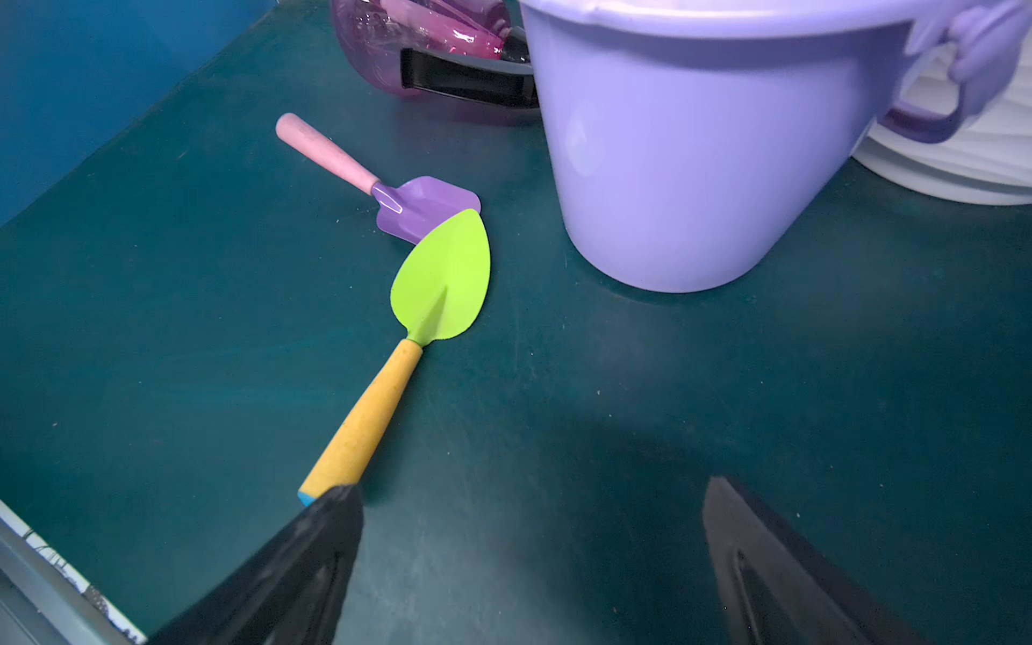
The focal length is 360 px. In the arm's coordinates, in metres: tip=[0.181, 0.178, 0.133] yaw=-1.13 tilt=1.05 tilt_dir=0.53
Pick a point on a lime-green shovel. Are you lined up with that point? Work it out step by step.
Lime-green shovel: at (438, 289)
Spot straight below the gripper: (561, 541)
Error right in the picture ≈ -0.085 m
Error up in the picture ≈ 0.157 m
Picture right, in the arm's axes = (cos(yaw), sin(yaw)) = (cos(-1.13), sin(-1.13)) = (0.427, -0.904)
Picture up, in the arm's axes = (-sin(yaw), cos(yaw)) = (0.904, 0.427)
Move = error right × picture right + error up × picture up = -0.085 × (0.427, -0.904) + 0.157 × (0.904, 0.427) = (0.106, 0.144) m
Target = tip + move = (0.181, 0.178) + (0.106, 0.144) = (0.287, 0.322) m
Distance to move = √(0.106² + 0.144²) = 0.179 m
Lined up (within 0.02 m)? 0.179 ≥ 0.02, so no
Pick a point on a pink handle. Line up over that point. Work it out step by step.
Pink handle: at (295, 130)
Spot straight below the gripper: (561, 541)
Error right in the picture ≈ -0.217 m
Error up in the picture ≈ 0.295 m
Picture right, in the arm's axes = (cos(yaw), sin(yaw)) = (cos(-1.13), sin(-1.13)) = (0.427, -0.904)
Picture up, in the arm's axes = (-sin(yaw), cos(yaw)) = (0.904, 0.427)
Move = error right × picture right + error up × picture up = -0.217 × (0.427, -0.904) + 0.295 × (0.904, 0.427) = (0.174, 0.322) m
Target = tip + move = (0.181, 0.178) + (0.174, 0.322) = (0.355, 0.500) m
Distance to move = √(0.174² + 0.322²) = 0.366 m
Lined up to begin with (within 0.02 m)? 0.366 ≥ 0.02, so no
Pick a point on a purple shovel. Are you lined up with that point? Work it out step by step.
Purple shovel: at (417, 205)
Spot straight below the gripper: (561, 541)
Error right in the picture ≈ -0.116 m
Error up in the picture ≈ 0.249 m
Picture right, in the arm's axes = (cos(yaw), sin(yaw)) = (cos(-1.13), sin(-1.13)) = (0.427, -0.904)
Picture up, in the arm's axes = (-sin(yaw), cos(yaw)) = (0.904, 0.427)
Move = error right × picture right + error up × picture up = -0.116 × (0.427, -0.904) + 0.249 × (0.904, 0.427) = (0.176, 0.211) m
Target = tip + move = (0.181, 0.178) + (0.176, 0.211) = (0.357, 0.389) m
Distance to move = √(0.176² + 0.211²) = 0.275 m
Lined up (within 0.02 m)? 0.275 ≥ 0.02, so no
